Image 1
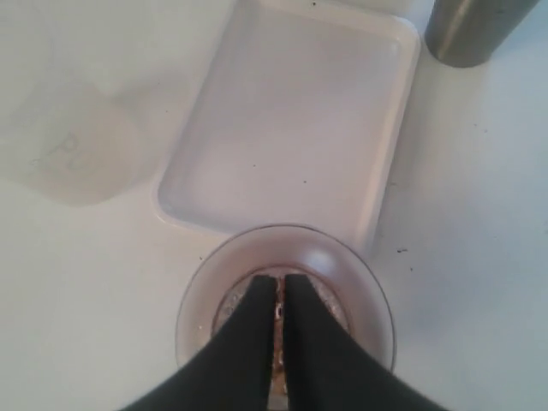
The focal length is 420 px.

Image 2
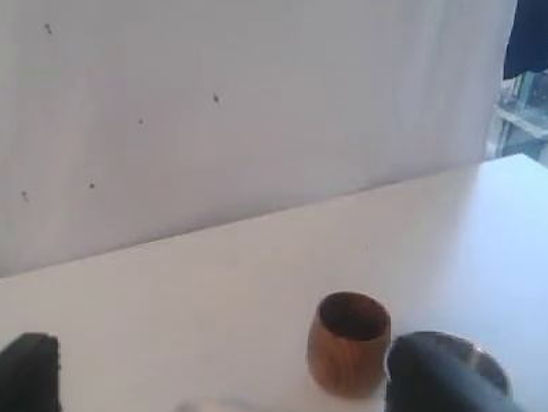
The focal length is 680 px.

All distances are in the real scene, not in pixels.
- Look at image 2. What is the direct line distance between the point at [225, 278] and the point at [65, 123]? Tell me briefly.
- It comes to 244 mm.
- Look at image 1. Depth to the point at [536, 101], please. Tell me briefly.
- Looks like 360 mm.
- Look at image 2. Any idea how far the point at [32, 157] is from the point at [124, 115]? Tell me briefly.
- Looks like 105 mm.
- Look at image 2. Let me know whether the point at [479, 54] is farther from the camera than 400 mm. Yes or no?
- Yes
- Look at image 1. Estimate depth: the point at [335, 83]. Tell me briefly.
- The point at [335, 83] sits about 371 mm away.
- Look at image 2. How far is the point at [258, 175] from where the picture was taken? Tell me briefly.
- I'd estimate 847 mm.
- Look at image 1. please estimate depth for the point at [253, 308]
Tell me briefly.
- 94 mm from the camera.
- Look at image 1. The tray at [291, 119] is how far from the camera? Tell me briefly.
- Roughly 362 mm from the viewpoint.
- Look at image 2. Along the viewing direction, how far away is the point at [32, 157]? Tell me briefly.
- Looks like 684 mm.
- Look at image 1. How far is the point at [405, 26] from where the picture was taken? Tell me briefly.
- About 384 mm.
